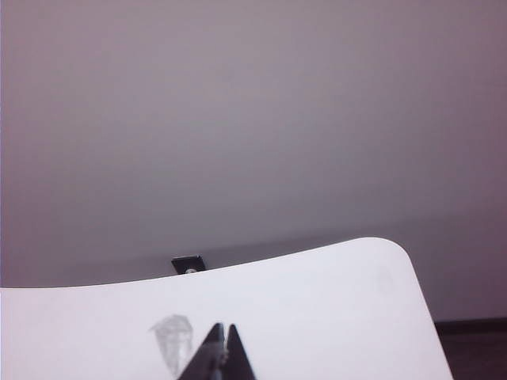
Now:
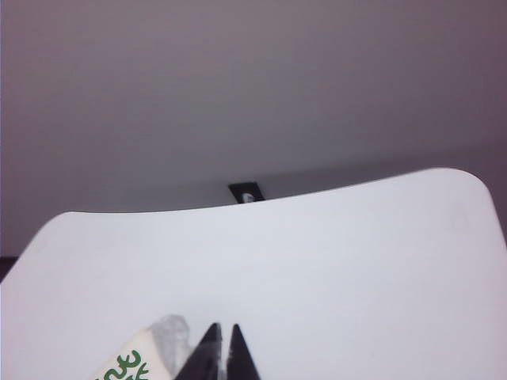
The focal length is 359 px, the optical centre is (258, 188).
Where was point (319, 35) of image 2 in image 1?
[260, 121]
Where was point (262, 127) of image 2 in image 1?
[208, 200]
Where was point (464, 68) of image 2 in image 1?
[383, 154]
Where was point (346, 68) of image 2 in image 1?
[284, 150]
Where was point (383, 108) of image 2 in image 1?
[318, 186]
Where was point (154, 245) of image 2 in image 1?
[88, 318]
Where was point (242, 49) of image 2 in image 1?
[190, 129]
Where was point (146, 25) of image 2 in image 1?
[100, 103]
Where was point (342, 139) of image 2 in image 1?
[283, 214]
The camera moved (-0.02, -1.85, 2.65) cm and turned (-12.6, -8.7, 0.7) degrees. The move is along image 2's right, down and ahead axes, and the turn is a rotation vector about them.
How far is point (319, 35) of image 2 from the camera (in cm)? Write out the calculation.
In image 1: (260, 121)
Lens distortion: small
Without the rotation = (260, 121) rotated by (12.6, 8.7, -0.7) degrees = (316, 32)
Disparity in x = 316 - 319 = -3 px, too small to triangulate
Depth: about 65.5 cm
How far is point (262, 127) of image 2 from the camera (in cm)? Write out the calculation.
In image 1: (208, 200)
Lens distortion: small
Without the rotation = (208, 200) rotated by (12.6, 8.7, -0.7) degrees = (262, 121)
Disparity in y = 121 - 127 = -6 px, too small to triangulate
Depth: about 84.2 cm
